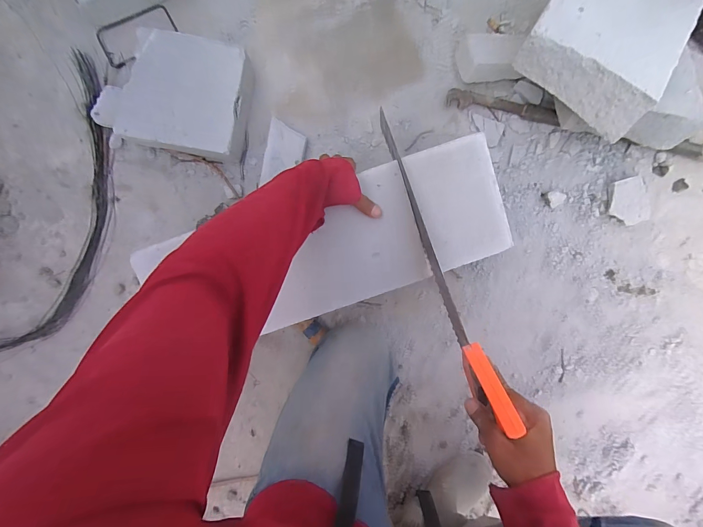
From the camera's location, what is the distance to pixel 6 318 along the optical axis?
0.71 metres

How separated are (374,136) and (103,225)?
582 mm

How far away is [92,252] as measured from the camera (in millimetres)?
689

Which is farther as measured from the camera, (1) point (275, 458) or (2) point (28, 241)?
(2) point (28, 241)

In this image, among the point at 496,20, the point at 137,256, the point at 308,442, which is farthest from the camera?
the point at 496,20

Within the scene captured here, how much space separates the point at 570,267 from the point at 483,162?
0.33 meters

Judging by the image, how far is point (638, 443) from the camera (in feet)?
2.30

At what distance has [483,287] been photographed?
699 mm

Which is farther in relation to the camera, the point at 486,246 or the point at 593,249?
the point at 593,249

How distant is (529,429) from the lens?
1.231 feet

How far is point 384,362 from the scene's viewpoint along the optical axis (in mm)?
603

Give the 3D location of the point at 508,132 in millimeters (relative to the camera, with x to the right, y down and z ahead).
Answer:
(316, -264, 678)

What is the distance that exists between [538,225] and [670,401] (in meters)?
0.46

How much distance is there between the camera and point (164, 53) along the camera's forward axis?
24.13 inches

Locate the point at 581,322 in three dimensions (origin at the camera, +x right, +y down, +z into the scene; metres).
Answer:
(0.477, 0.121, 0.697)

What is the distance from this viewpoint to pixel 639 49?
1.596 feet

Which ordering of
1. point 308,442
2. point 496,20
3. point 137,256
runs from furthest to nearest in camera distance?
point 496,20 > point 137,256 > point 308,442

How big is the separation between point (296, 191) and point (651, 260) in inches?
29.13

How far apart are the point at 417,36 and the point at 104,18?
617mm

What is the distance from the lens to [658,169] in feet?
2.23

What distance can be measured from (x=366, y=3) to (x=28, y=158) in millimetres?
773

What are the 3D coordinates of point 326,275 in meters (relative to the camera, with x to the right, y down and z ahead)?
(-0.040, 0.020, 0.560)

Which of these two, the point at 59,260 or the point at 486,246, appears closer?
the point at 486,246
